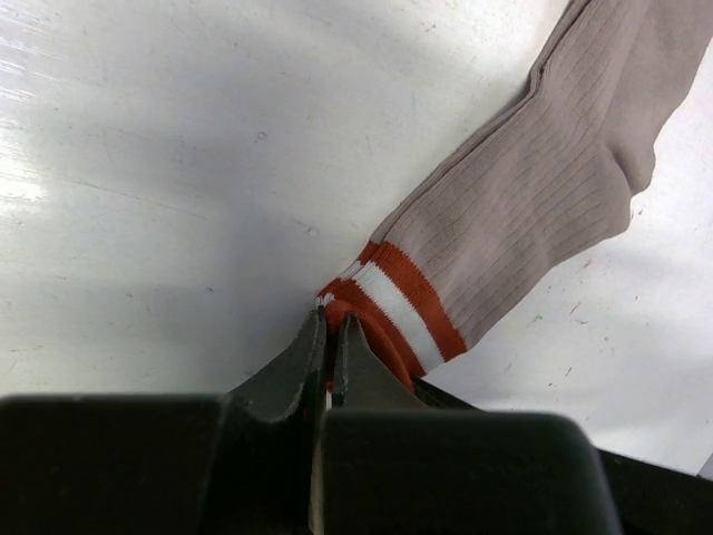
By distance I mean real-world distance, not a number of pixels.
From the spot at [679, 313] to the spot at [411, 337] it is 254 millimetres.
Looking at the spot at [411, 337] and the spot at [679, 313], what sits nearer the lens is the spot at [411, 337].
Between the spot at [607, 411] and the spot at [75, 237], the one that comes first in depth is the spot at [75, 237].
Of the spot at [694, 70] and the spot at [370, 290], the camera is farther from the spot at [694, 70].
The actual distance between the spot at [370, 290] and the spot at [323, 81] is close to 71 millimetres.
